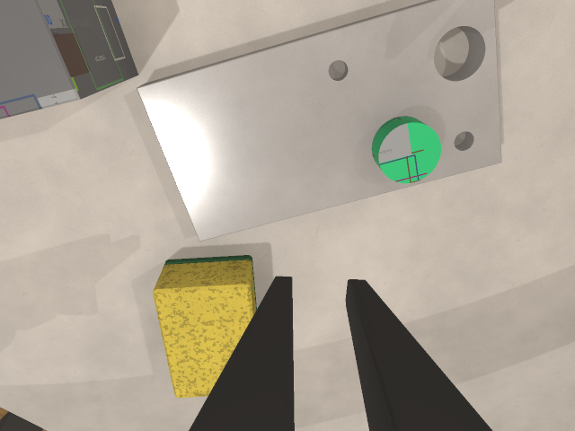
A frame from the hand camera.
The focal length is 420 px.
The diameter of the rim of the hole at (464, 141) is 12 mm.
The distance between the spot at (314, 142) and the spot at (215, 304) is 123 mm.
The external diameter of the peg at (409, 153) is 36 mm.
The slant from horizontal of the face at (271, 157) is 0°.
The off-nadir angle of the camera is 25°.
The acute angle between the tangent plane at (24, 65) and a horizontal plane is 0°.
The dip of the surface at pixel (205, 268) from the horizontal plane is 90°.
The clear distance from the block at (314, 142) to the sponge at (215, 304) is 24 mm.
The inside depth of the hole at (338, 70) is 9 mm.
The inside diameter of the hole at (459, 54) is 29 mm.
